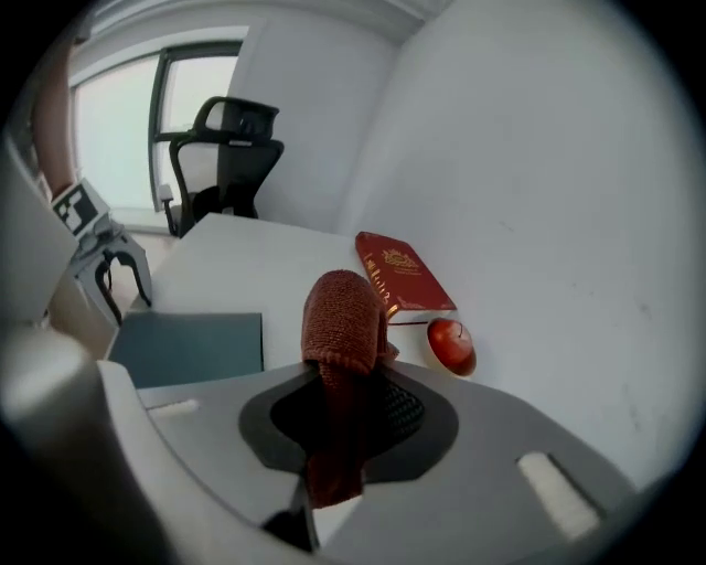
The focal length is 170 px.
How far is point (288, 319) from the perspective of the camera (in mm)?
247

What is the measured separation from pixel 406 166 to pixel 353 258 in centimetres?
47.4

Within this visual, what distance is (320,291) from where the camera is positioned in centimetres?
9.8

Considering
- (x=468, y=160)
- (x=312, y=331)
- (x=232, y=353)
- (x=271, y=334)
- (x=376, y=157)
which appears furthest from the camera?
(x=376, y=157)

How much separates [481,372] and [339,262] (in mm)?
397

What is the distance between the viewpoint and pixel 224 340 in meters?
0.175

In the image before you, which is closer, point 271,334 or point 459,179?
point 271,334

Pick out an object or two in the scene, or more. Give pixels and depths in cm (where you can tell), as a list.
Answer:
- folded rust-brown cloth (344, 320): 8.6 cm
- small red apple-like ball (451, 344): 23.3 cm
- red book (403, 274): 37.0 cm
- black office chair (238, 155): 53.9 cm
- grey-blue notebook (188, 344)
- white table (254, 270): 29.2 cm

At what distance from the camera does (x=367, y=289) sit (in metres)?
0.100

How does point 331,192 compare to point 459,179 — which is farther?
point 331,192

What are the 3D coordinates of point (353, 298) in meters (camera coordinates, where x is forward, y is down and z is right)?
(0.094, 0.012, 0.000)

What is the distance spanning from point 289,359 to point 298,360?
0.012m

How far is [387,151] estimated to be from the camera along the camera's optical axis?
734mm

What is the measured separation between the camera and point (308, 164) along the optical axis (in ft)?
3.859

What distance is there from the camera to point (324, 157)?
1.161 m

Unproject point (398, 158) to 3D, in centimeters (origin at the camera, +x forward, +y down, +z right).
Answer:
(63.7, -53.3, 20.3)

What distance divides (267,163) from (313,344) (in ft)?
3.199

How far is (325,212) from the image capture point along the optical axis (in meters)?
1.430
